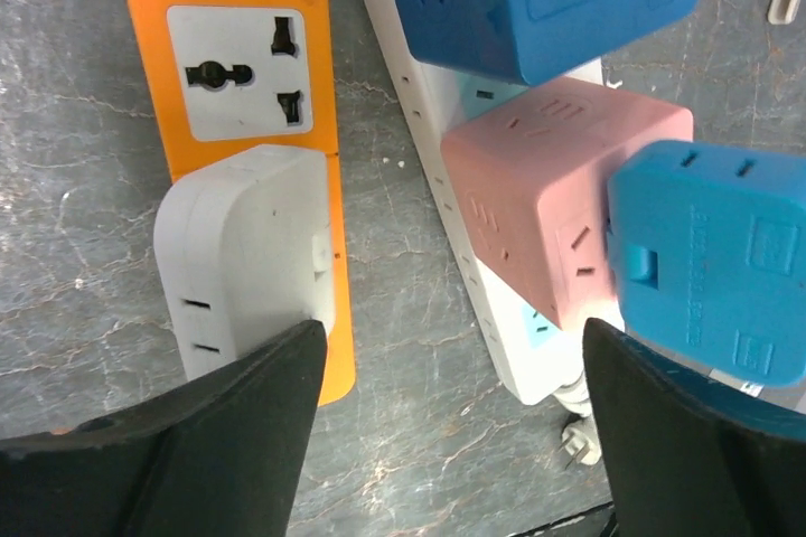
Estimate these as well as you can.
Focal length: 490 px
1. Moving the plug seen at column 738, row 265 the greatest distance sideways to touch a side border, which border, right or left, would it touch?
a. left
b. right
a
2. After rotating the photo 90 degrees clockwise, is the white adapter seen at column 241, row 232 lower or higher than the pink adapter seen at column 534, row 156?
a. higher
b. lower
a
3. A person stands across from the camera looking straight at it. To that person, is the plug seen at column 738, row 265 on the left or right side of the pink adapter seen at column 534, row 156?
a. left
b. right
a
